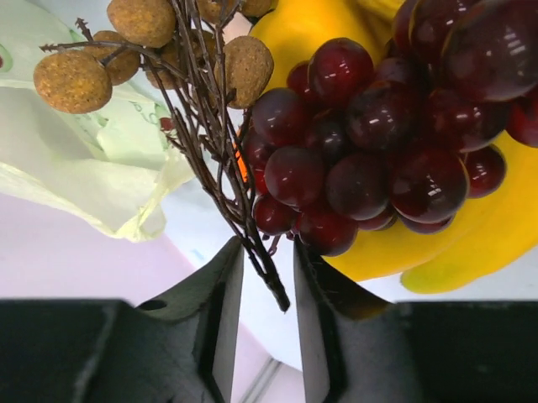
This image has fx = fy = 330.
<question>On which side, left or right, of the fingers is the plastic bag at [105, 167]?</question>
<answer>left</answer>
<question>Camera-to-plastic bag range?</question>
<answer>approximately 47.4 centimetres</answer>
